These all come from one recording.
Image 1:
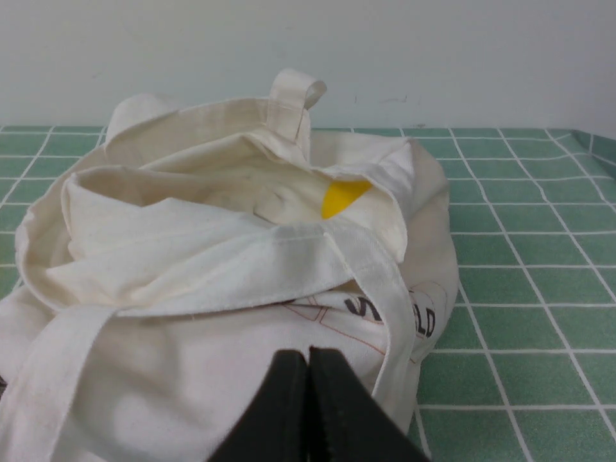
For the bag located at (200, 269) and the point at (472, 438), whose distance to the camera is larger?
point at (472, 438)
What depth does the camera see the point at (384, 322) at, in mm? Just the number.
245
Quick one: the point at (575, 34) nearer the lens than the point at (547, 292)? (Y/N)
N
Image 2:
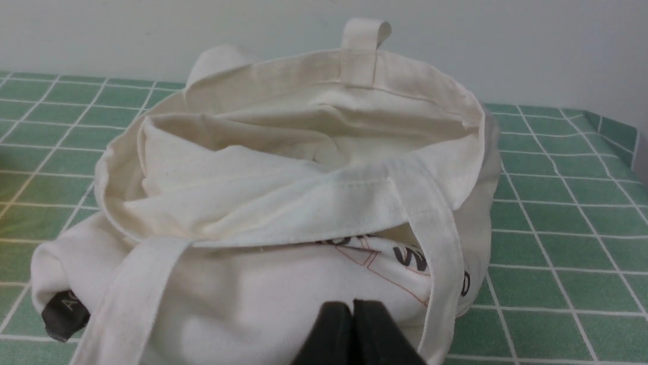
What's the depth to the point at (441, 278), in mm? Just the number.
222
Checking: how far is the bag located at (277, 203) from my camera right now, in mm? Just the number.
241
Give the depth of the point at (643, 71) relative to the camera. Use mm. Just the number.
626
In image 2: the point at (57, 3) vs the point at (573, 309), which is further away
point at (57, 3)
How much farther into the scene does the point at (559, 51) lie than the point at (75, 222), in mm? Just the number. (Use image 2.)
204
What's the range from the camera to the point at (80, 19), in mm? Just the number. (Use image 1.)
561
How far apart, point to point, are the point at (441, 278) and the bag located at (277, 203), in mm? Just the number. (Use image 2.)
79
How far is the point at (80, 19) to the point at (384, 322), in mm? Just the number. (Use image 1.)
474
